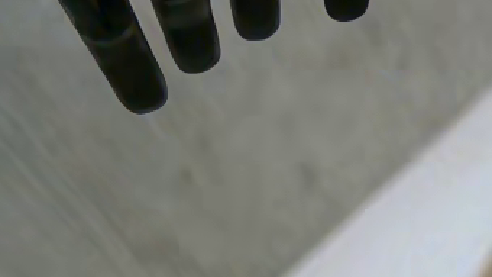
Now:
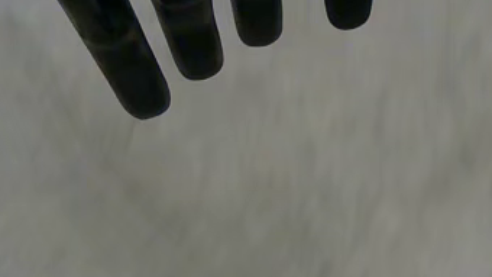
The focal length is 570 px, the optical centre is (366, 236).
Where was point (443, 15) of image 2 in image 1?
out of view
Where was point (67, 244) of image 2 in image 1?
out of view
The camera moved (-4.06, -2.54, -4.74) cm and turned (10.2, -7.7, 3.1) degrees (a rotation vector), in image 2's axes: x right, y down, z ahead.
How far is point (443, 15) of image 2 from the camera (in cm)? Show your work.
Same point in image 1: out of view, so can't triangulate
Estimated depth: about 80.5 cm
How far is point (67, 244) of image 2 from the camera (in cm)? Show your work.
Same point in image 1: out of view, so can't triangulate
Estimated depth: about 55.3 cm
